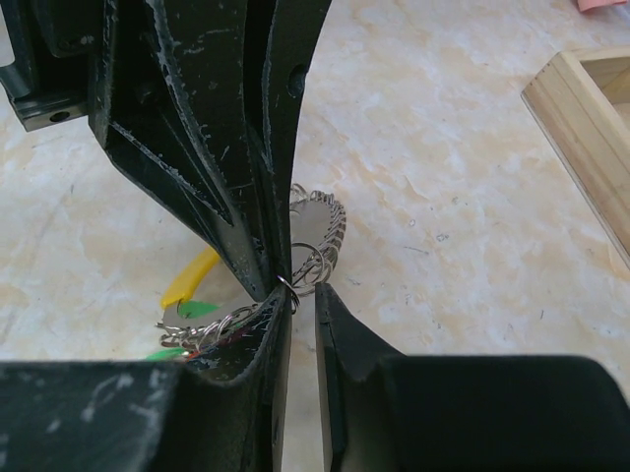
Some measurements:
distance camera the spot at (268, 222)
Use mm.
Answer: 126 mm
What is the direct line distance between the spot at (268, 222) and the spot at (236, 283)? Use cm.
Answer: 12.7 cm
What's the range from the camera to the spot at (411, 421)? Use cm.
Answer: 3.3 cm
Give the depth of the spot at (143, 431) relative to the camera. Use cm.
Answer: 3.0 cm
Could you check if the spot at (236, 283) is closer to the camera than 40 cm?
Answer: Yes
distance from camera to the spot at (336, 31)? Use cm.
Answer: 36.1 cm
